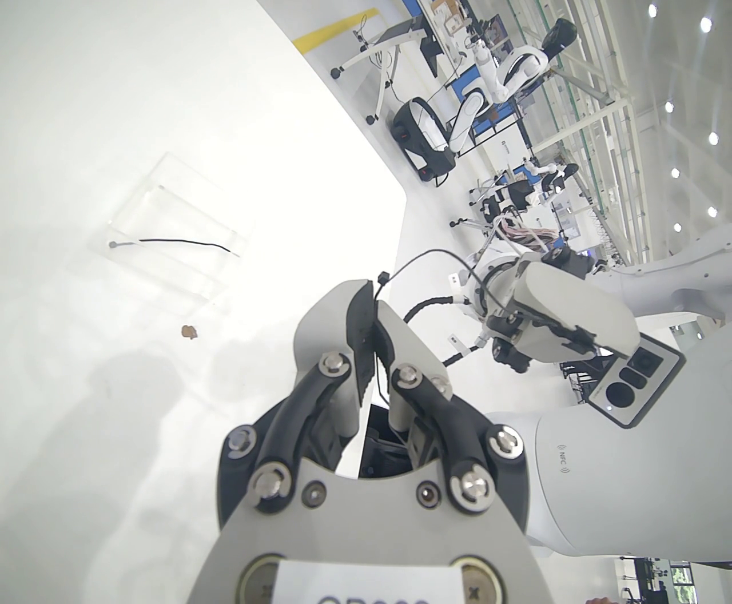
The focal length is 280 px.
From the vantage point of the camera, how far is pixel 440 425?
0.072 metres

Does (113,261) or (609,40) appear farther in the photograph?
(609,40)

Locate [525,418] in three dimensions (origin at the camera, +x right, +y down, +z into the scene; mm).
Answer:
(272, 209, 478)

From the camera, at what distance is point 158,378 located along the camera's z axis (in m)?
0.212

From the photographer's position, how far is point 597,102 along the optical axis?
168.20 inches

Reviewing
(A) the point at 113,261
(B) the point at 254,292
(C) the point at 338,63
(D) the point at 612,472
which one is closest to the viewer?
(A) the point at 113,261

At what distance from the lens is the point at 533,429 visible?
44.5 centimetres

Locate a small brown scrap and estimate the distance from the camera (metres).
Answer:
(189, 332), 0.239 metres

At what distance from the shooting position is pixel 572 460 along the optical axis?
14.56 inches

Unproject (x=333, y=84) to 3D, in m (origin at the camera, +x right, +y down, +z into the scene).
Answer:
(-0.284, -1.581, 1.931)

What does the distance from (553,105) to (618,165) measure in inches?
60.58

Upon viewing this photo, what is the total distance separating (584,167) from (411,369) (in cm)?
633.9

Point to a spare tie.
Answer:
[203,243]

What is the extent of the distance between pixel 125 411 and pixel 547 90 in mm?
6718

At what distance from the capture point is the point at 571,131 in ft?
14.624

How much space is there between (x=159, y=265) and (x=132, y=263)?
2.0 cm

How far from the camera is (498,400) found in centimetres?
245.0

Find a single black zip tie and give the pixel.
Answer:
(383, 278)

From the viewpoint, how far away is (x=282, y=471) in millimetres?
61

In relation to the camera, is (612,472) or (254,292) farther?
(612,472)

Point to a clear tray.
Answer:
(172,167)
